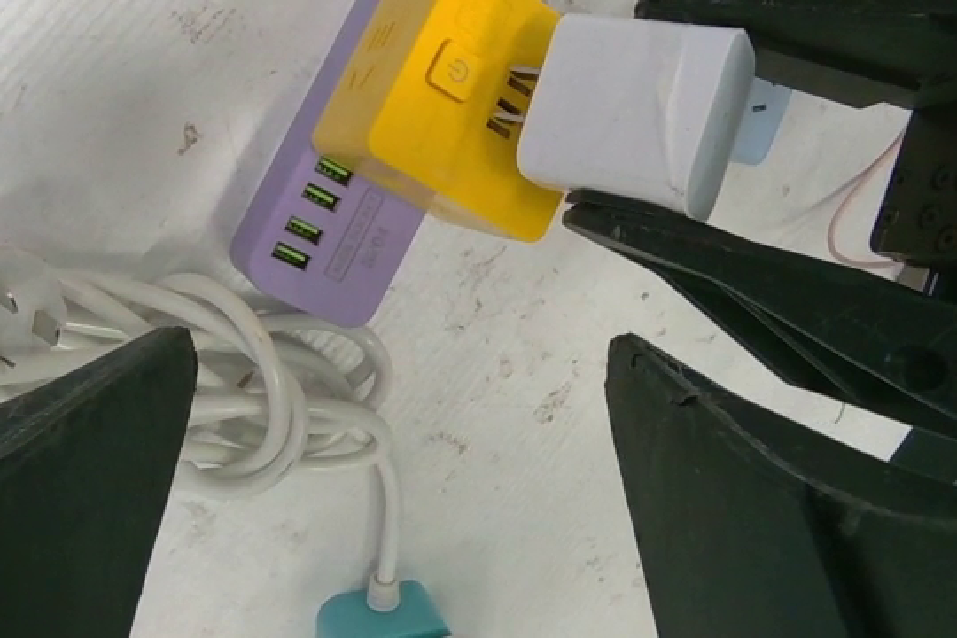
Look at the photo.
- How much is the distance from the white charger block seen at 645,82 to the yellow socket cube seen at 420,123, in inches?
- about 2.3in
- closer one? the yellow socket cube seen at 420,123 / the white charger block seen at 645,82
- the white charger block
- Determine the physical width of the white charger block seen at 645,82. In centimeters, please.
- about 4.6cm
